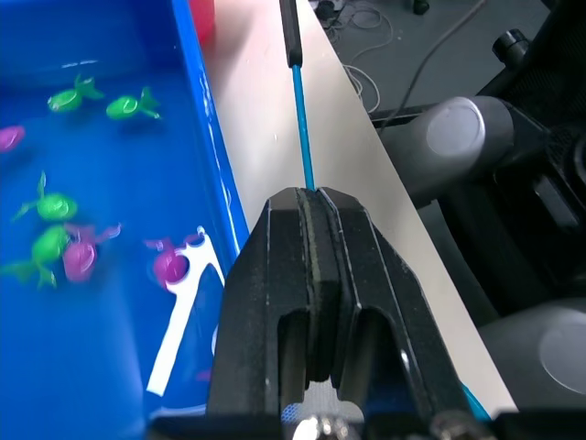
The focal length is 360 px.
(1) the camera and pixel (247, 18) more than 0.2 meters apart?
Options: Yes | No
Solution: Yes
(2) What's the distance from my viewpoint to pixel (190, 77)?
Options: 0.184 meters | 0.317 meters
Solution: 0.184 meters
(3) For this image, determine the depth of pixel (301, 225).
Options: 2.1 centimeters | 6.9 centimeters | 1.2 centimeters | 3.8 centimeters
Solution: 6.9 centimeters
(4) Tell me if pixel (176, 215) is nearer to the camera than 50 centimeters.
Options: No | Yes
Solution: Yes
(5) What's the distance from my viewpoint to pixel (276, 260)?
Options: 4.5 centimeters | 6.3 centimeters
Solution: 6.3 centimeters
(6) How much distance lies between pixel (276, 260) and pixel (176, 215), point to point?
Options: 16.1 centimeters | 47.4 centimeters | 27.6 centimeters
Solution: 16.1 centimeters
